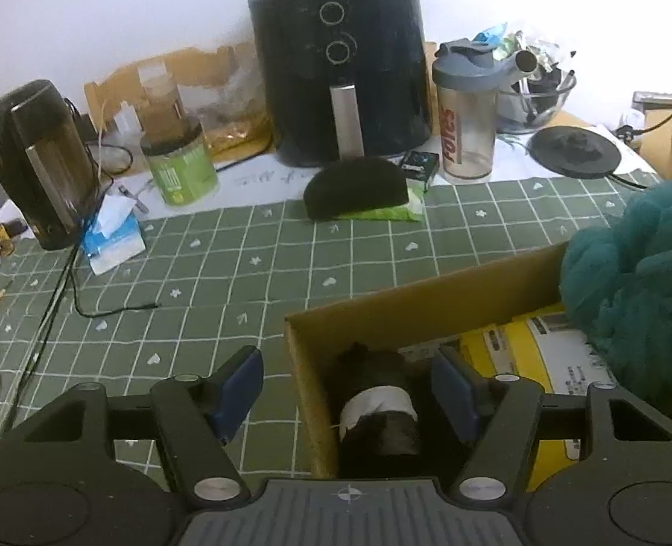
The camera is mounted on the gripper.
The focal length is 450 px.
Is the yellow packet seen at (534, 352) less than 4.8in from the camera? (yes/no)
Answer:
No.
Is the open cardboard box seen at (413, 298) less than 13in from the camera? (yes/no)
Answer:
Yes.
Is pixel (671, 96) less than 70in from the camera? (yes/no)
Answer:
Yes.
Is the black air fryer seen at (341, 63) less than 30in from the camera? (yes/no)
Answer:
Yes.
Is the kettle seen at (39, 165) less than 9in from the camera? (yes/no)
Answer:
No.
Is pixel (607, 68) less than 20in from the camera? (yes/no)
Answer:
No.
